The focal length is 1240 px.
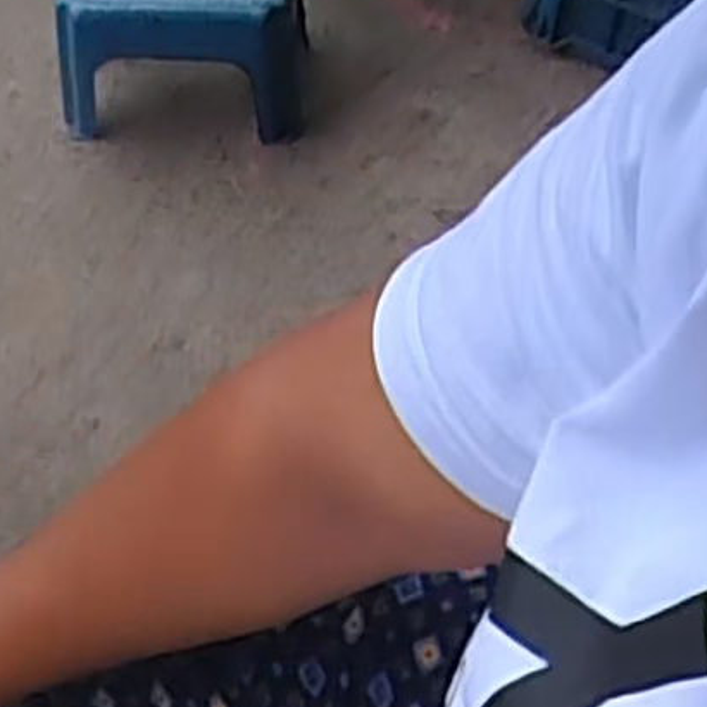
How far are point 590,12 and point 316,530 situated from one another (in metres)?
1.240

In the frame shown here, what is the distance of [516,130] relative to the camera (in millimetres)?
1488

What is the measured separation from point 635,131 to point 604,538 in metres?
0.086

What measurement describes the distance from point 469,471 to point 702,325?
105 mm

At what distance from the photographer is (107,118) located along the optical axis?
4.792ft

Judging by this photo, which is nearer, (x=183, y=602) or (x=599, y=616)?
(x=599, y=616)

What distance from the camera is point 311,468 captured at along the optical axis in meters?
0.386

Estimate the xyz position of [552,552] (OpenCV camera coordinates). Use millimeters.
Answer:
(40, 41, 267)

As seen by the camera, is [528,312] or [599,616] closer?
[599,616]

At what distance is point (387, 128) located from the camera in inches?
59.15

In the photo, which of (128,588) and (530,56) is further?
(530,56)

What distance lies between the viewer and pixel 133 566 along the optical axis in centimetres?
42.5

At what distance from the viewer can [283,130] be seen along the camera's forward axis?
1.516 metres

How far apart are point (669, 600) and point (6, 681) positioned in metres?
0.330

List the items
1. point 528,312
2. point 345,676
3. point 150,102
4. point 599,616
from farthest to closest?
point 150,102 → point 345,676 → point 528,312 → point 599,616

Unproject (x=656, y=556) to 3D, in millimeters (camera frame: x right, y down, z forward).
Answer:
(57, 39, 249)

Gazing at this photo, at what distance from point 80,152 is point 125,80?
4.48 inches

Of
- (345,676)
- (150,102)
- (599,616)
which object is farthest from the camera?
(150,102)

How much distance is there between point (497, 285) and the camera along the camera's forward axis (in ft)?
1.040

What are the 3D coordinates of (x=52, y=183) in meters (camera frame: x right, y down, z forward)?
(-0.355, -0.201, 1.427)

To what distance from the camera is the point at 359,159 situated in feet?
4.812

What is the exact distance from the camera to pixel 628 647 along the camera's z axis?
244 mm

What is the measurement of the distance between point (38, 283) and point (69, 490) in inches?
11.14
